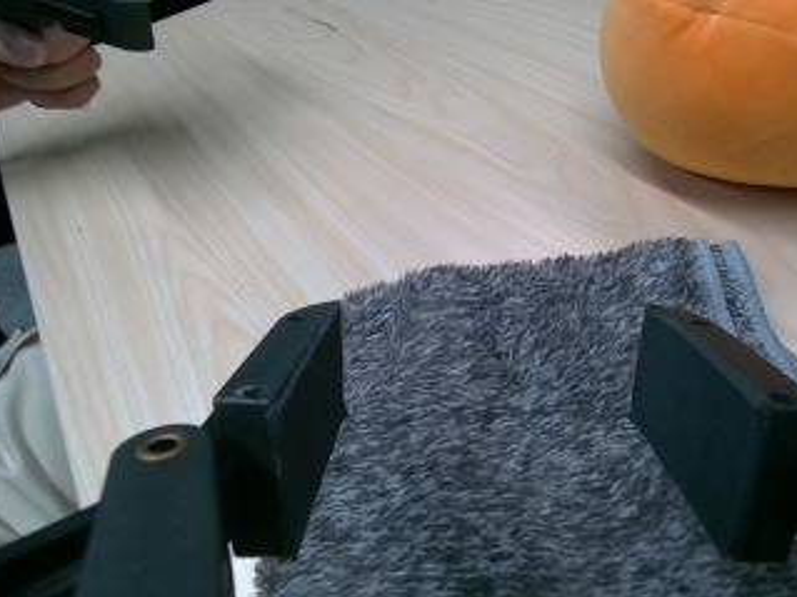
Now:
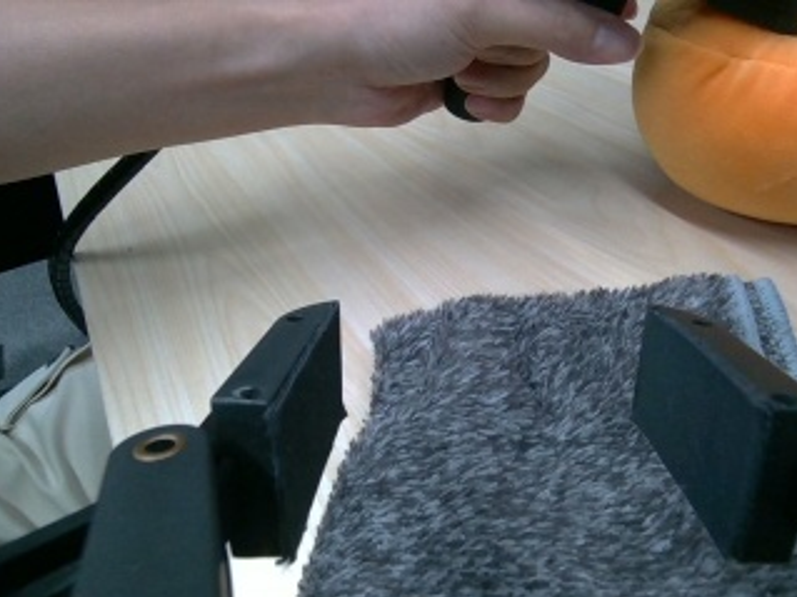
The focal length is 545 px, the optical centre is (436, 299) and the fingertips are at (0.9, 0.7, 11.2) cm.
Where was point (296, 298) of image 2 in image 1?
[256, 275]
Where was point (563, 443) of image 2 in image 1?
[529, 413]
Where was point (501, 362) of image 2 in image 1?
[465, 332]
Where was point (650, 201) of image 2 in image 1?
[617, 166]
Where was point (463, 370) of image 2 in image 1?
[425, 341]
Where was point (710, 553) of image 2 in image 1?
[677, 516]
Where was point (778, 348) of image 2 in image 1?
[743, 310]
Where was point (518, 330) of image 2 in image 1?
[483, 300]
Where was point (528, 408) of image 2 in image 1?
[493, 378]
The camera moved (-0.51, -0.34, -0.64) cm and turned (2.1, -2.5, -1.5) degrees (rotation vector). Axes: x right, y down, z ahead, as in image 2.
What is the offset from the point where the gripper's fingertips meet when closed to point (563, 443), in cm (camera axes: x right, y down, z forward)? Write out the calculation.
Same point in image 1: (529, 413)
Lens distortion: small
Without the rotation = (529, 413) rotated by (-2.1, 2.5, 1.5) degrees = (551, 438)
Disparity in x = 551 - 563 = -12 px
Pixels from centre = 551 - 436 = 115 px
Depth = (focal length × move right - pixels from centre × move ahead) / disparity = (545 × (-0.51) - 115 × (-0.64)) / (-12) = (-277.95 - (-73.6)) / (-12) = -204.35 / (-12) = 17.0 cm
Right of the camera = (x - centre x) × depth / focal length = (563 - 436) × 17.0 / 545 = 4.0 cm
Down from the camera = (y - centre y) × depth / focal length = (443 - 299) × 17.0 / 545 = 4.5 cm
From the fingertips = (right, down, depth) - fingertips = (4.0, 4.5, 17.0) - (0.9, 0.7, 11.2) = (3.1, 3.8, 5.8) cm
Between the fingers? no
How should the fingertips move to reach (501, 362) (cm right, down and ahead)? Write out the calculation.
Same point in image 1: (465, 332)
Lens distortion: small
Without the rotation = (465, 332) rotated by (-2.1, 2.5, 1.5) degrees = (488, 353)
Disparity in x = 488 - 501 = -13 px
Pixels from centre = 488 - 436 = 52 px
Depth = (focal length × move right - pixels from centre × move ahead) / disparity = (545 × (-0.51) - 52 × (-0.64)) / (-13) = (-277.95 - (-33.28)) / (-13) = -244.67 / (-13) = 18.8 cm
Right of the camera = (x - centre x) × depth / focal length = (501 - 436) × 18.8 / 545 = 2.2 cm
Down from the camera = (y - centre y) × depth / focal length = (362 - 299) × 18.8 / 545 = 2.2 cm
From the fingertips = (right, down, depth) - fingertips = (2.2, 2.2, 18.8) - (0.9, 0.7, 11.2) = (1.3, 1.5, 7.6) cm
Between the fingers? no
